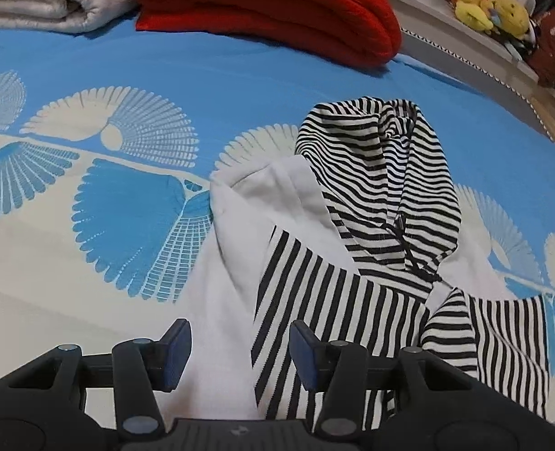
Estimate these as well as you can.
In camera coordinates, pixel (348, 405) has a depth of seven centimetres.
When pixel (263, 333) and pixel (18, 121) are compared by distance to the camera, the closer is pixel (263, 333).
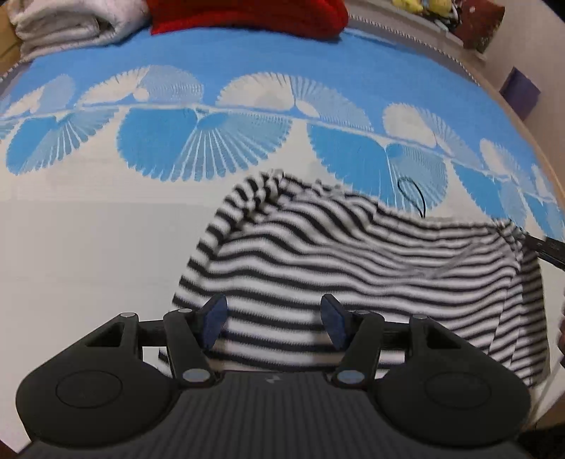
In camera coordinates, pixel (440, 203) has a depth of thirty-five centimetres.
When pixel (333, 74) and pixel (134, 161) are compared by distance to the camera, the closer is pixel (134, 161).
